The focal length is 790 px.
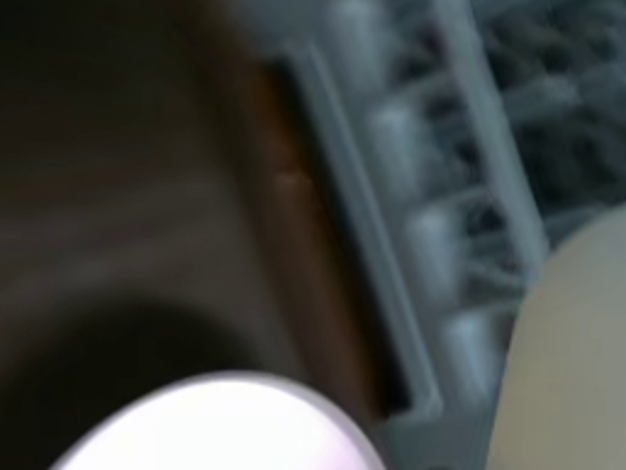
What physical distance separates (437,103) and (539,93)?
0.171 metres

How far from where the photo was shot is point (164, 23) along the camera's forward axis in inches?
11.91

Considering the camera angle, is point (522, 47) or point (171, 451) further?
point (522, 47)

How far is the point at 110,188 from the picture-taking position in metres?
0.280

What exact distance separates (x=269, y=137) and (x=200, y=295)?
6.8 cm

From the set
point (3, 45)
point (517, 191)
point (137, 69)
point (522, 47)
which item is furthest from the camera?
point (522, 47)

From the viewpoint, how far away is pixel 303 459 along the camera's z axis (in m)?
0.261

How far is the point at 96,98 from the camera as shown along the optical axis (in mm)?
283

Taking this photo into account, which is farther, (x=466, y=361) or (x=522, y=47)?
(x=522, y=47)

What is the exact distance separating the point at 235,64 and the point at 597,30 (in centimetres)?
25.2

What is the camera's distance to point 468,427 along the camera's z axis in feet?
0.932

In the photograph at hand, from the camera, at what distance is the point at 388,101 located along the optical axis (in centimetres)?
27.6

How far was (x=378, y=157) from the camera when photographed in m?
0.282

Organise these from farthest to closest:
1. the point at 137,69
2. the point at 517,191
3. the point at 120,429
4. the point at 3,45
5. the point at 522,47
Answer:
the point at 522,47 → the point at 137,69 → the point at 3,45 → the point at 517,191 → the point at 120,429

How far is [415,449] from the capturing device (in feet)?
1.003

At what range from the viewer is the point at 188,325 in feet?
0.938

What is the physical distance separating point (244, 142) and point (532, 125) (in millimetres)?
167

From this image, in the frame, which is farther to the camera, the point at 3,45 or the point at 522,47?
the point at 522,47

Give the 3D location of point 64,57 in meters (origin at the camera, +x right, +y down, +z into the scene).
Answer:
(-0.079, -0.058, 0.280)

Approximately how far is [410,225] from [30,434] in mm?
134

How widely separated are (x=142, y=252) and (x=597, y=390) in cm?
22.0

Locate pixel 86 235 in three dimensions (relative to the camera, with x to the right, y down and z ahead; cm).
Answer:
(-7.0, 0.0, 27.2)

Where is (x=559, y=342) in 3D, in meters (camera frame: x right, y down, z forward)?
(0.032, 0.014, 0.100)
